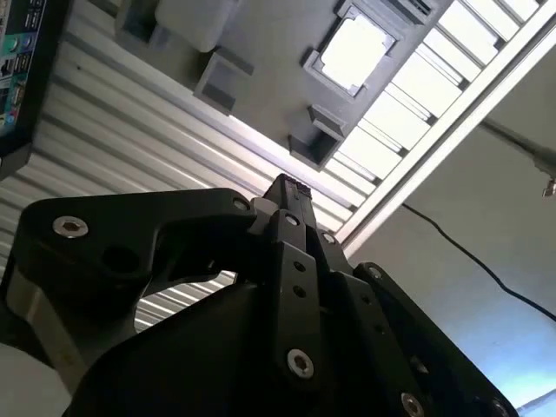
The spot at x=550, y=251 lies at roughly 59.4 inches from the camera.
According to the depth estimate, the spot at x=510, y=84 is 12.3 inches from the camera.
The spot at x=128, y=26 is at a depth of 9.8 inches.
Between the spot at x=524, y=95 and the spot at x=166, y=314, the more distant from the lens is the spot at x=524, y=95.
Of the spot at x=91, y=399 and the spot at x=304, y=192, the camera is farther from the spot at x=304, y=192.
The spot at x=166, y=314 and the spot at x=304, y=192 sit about 15.1 inches from each other.
